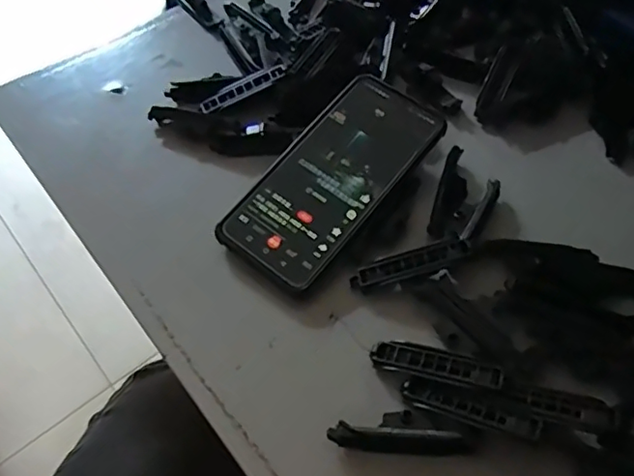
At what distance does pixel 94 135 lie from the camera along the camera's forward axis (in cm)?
46.9

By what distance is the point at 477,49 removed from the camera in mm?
499

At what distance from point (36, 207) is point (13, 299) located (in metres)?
0.19

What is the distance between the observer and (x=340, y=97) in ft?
1.39

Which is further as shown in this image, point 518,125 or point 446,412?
point 518,125

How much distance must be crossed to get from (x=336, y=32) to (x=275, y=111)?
9.6 cm

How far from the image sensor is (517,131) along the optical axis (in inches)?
17.53

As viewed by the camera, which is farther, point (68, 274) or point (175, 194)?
point (68, 274)

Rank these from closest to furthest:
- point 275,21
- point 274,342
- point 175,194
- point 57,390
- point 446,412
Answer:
point 446,412
point 274,342
point 175,194
point 275,21
point 57,390

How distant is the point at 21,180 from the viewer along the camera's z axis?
3.946 ft

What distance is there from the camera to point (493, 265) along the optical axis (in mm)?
362

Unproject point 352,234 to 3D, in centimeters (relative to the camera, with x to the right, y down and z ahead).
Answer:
(2.3, -0.2, 37.5)

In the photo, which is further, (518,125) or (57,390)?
(57,390)

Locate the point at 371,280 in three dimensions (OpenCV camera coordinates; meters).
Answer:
(0.035, 0.027, 0.366)

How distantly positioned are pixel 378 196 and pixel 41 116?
29.4 cm

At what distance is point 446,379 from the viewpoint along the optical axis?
31.7 cm

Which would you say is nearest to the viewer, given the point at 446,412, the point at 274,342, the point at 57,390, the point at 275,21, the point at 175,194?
the point at 446,412

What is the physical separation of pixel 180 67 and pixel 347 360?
1.050ft

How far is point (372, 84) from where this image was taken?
420 mm

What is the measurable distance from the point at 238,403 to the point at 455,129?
0.26 metres

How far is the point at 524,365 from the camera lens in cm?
32.5

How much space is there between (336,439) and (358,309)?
8.6 centimetres

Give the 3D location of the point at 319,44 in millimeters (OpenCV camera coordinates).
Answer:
(2, -165, 482)
